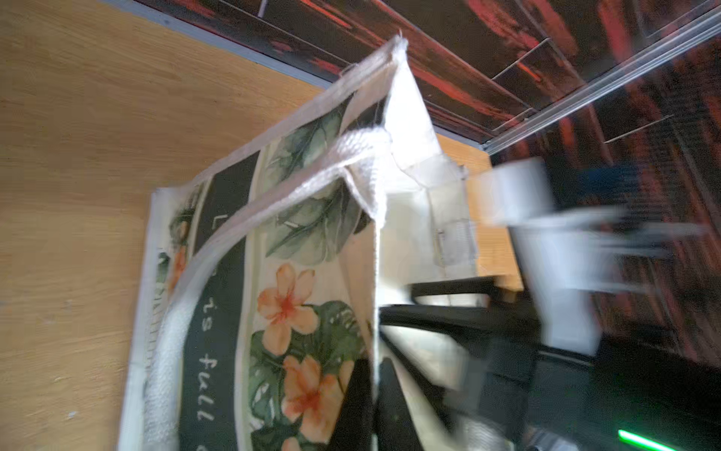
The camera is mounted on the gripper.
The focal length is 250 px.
Say which is more distant from the camera: point (x=388, y=372) or point (x=477, y=46). -> Point (x=477, y=46).
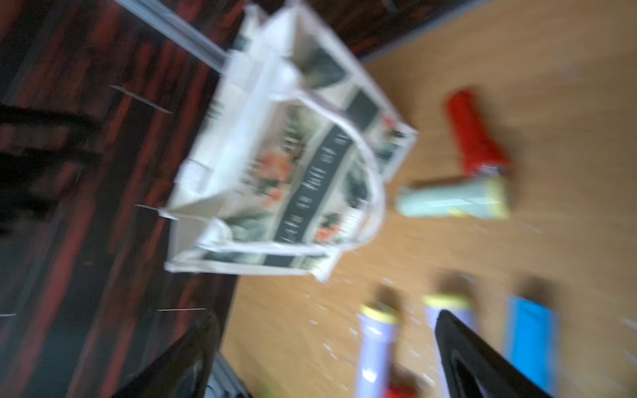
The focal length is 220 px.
Say which is more distant from the camera: point (x=512, y=283) or point (x=106, y=230). -> Point (x=106, y=230).
